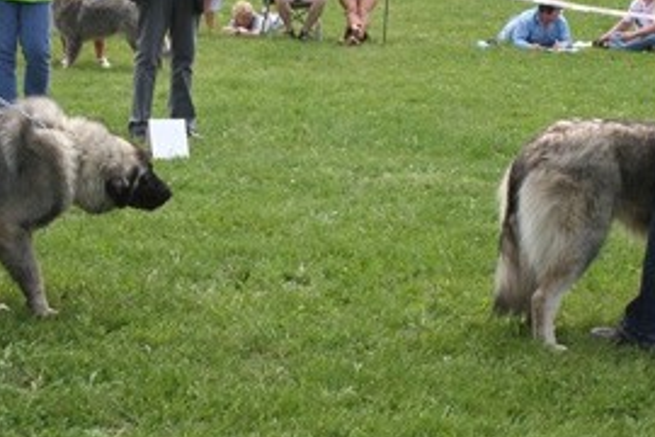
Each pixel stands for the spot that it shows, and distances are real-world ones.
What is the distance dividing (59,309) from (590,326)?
2.07 m

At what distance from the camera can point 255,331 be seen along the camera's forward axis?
18.3 ft

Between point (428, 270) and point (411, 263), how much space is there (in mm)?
96

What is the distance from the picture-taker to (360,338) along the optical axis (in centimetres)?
560

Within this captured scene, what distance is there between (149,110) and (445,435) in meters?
5.11

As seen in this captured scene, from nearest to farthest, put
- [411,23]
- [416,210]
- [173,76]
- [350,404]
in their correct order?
[350,404], [416,210], [173,76], [411,23]

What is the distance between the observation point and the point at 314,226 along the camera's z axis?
726 centimetres

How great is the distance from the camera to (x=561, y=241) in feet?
18.0

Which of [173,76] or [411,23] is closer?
[173,76]

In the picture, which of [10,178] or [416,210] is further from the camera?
[416,210]

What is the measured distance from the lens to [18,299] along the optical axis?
5.98m

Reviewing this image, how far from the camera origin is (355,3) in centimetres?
1594

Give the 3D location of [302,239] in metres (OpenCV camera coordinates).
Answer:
(-0.12, 0.10, 7.01)

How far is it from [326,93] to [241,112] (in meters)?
1.39

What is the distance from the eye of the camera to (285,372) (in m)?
5.17

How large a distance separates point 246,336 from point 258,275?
2.88ft

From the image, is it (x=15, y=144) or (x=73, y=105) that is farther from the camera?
(x=73, y=105)

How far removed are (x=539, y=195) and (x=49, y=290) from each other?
79.5 inches

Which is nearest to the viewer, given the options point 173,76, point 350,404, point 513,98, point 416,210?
point 350,404

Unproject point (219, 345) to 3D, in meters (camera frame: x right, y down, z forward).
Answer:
(-0.39, 0.46, 5.40)

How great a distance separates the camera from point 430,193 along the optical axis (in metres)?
8.18

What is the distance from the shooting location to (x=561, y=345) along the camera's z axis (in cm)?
561

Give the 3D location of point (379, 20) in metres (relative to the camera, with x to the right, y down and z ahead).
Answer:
(0.63, -2.37, 17.92)
